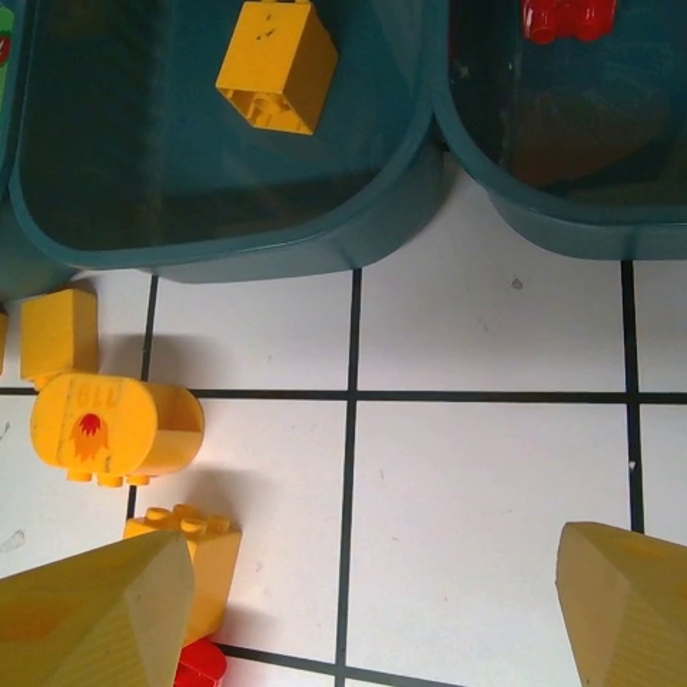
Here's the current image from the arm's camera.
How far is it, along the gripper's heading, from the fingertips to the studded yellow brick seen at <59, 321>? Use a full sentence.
Projected onto the approach axis, the distance from the fingertips to the studded yellow brick seen at <59, 321> comes to 16.7 cm.

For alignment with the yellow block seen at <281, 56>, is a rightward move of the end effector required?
no

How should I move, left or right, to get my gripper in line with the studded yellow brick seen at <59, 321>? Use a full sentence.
From the hand's current position, the studded yellow brick seen at <59, 321> is to the left.

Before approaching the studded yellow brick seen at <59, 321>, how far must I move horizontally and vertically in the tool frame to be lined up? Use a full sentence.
The sideways and vertical offset from the gripper's axis to the studded yellow brick seen at <59, 321> is 13.9 cm left and 3.1 cm down.

